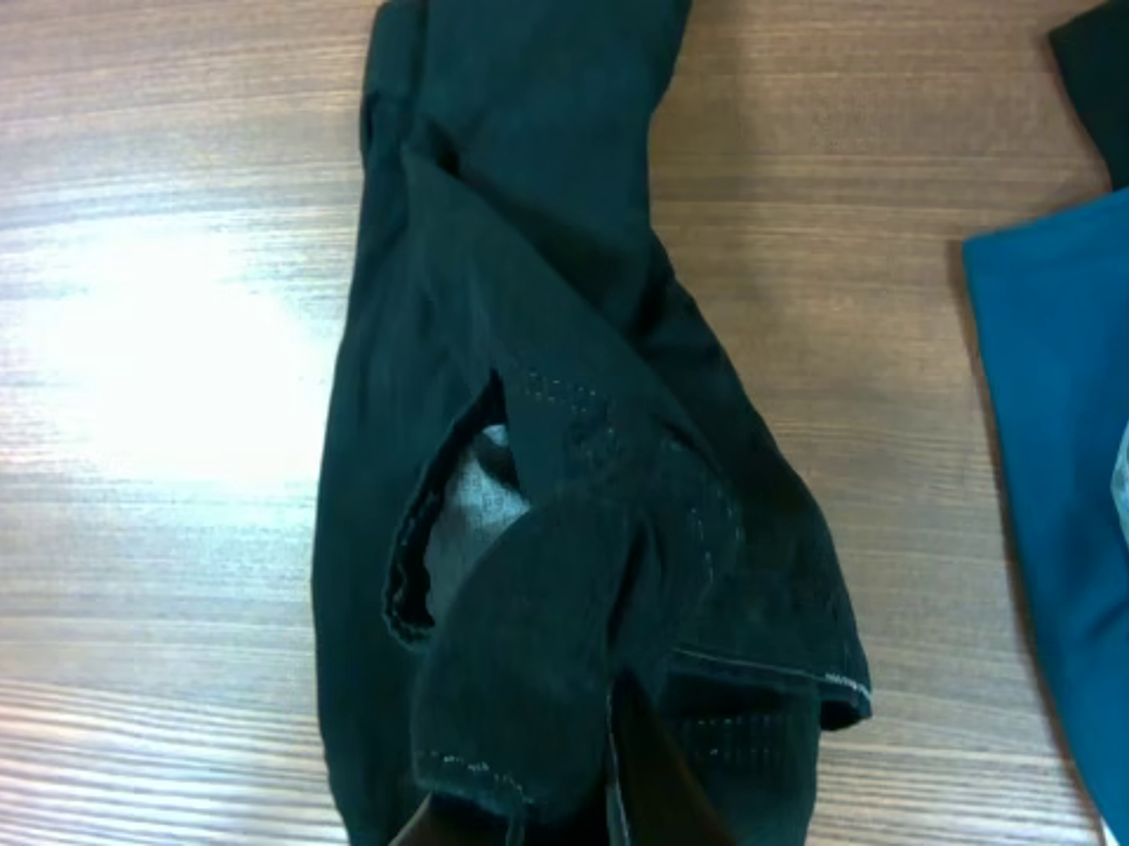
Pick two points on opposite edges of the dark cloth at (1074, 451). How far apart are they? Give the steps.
Real size ~ 26.3 cm
Endpoints: (1073, 210), (1077, 770)
Apparent size = sqrt((1077 - 1073)**2 + (770 - 210)**2) = 560 px
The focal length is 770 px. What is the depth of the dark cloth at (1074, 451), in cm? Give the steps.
Distance = focal length * real size / apparent size = 770 * 26.3 / 560 = 36.2 cm
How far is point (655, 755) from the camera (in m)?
0.068
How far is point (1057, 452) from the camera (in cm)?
35.9
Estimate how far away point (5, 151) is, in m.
0.449
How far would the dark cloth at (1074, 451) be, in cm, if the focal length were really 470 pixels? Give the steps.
Distance = focal length * real size / apparent size = 470 * 26.3 / 560 = 22.1 cm
